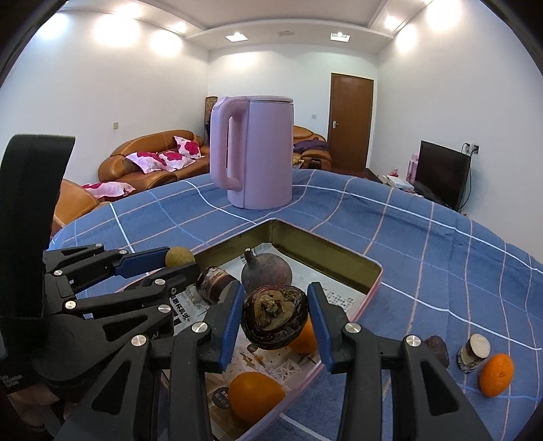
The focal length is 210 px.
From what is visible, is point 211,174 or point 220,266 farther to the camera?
point 211,174

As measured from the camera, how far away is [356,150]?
3.738 metres

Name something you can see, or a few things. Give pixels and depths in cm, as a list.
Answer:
- cut stub [214,285]: 17.4 cm
- purple fruit [268,271]: 17.9 cm
- orange [305,339]: 13.8 cm

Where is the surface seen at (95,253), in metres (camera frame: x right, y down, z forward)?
(-0.142, 0.016, 0.120)

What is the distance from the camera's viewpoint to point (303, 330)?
14.1 centimetres

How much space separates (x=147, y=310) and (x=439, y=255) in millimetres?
370

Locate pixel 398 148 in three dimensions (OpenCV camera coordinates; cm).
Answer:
(176.1, -120.8, 238.3)

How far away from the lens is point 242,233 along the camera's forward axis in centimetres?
22.8

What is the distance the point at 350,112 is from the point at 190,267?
4.321 m

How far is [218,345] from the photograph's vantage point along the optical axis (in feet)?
0.224

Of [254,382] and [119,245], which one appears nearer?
[254,382]

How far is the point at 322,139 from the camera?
134.74 inches

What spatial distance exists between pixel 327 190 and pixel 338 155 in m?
3.940

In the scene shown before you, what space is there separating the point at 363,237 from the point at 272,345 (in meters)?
0.263

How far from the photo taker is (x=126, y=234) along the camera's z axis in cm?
27.8

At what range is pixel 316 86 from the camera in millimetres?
3253

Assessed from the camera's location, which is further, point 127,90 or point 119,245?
point 127,90

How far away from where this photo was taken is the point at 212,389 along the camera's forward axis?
0.117m
